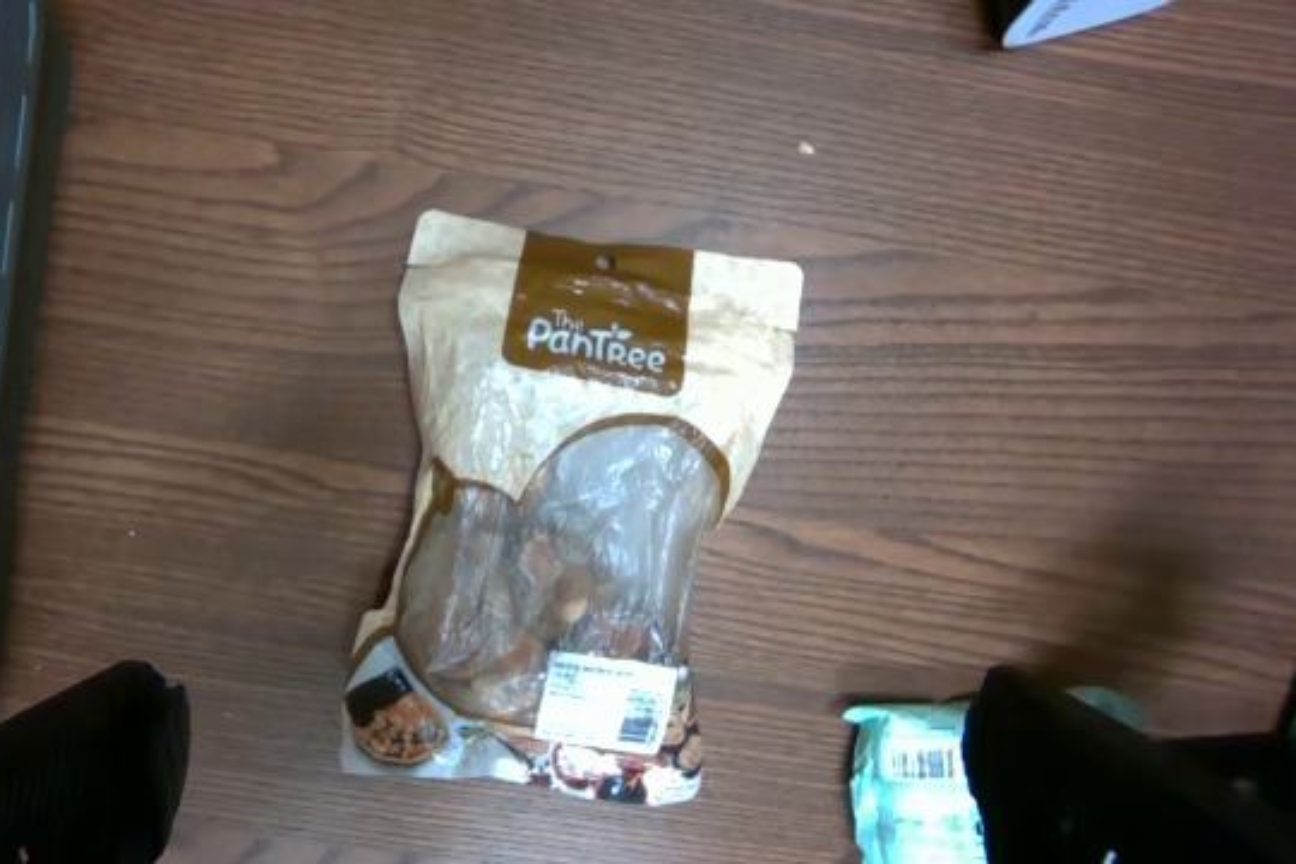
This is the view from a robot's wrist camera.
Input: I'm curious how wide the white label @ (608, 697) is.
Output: 49 millimetres
